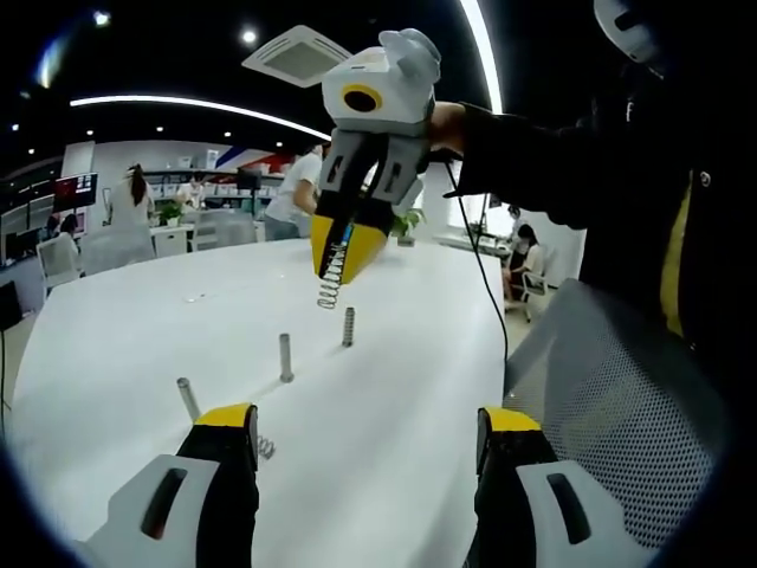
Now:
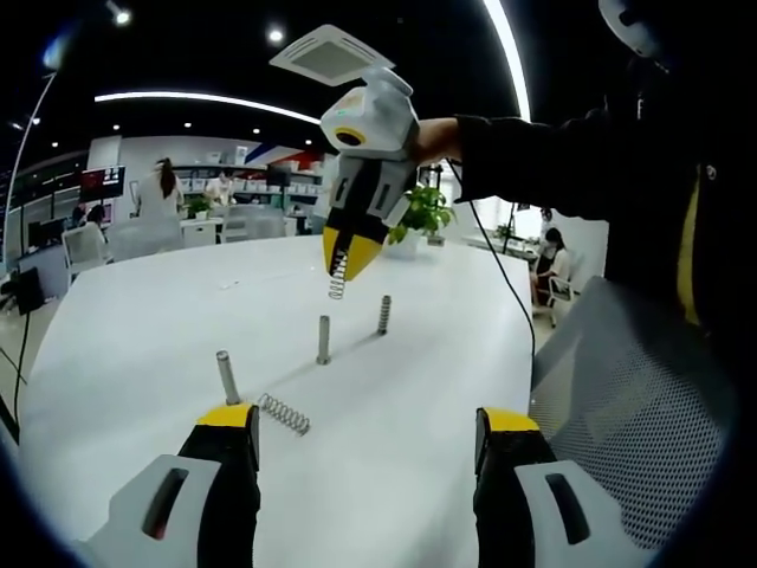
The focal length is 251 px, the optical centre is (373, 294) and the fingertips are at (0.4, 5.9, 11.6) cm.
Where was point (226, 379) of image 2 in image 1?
[189, 405]
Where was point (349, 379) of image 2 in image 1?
[317, 395]
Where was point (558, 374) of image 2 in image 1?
[531, 380]
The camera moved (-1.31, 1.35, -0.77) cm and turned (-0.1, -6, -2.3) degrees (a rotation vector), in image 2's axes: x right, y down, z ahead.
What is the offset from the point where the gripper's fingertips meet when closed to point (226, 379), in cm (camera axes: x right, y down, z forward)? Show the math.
Match in image 1: (189, 405)
Lens distortion: too large to triangulate
Depth by eye ≈ 18.2 cm
Right of the camera ≈ -12.7 cm
Down from the camera ≈ 7.4 cm
From the fingertips = (right, down, depth) − fingertips = (-12.7, 7.4, 18.2) − (0.4, 5.9, 11.6) = (-13.1, 1.5, 6.6) cm
If I closed now, would that point be between the fingertips? no
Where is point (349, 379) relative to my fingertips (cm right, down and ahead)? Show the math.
Match in image 1: (317, 395)
Lens distortion: too large to triangulate
Depth by eye ≈ 26.4 cm
Right of the camera ≈ -2.6 cm
Down from the camera ≈ 9.4 cm
From the fingertips = (right, down, depth) − fingertips = (-2.6, 9.4, 26.4) − (0.4, 5.9, 11.6) = (-3.0, 3.5, 14.8) cm
If I closed now, would that point be between the fingertips? no
